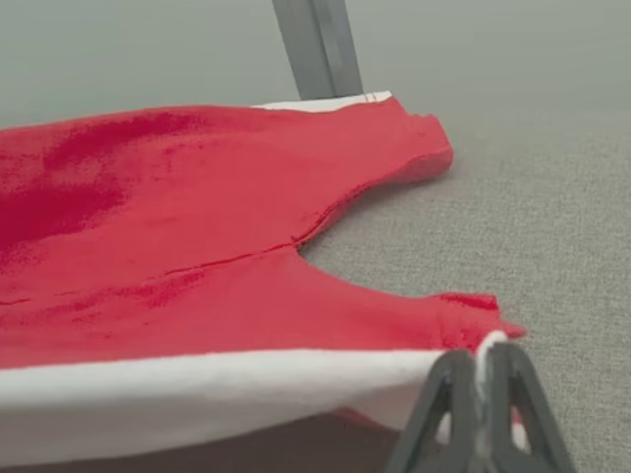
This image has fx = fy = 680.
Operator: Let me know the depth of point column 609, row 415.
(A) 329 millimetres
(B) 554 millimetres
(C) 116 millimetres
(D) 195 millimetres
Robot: (D)
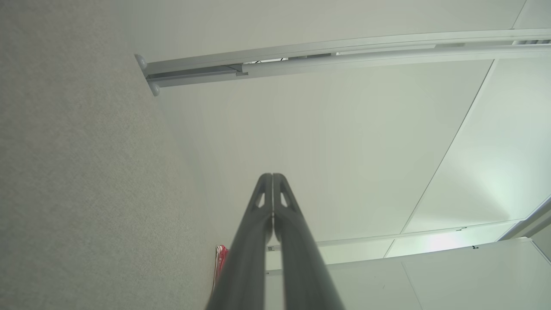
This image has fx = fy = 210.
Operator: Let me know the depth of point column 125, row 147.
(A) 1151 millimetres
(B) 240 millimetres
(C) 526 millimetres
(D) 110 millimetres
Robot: (B)
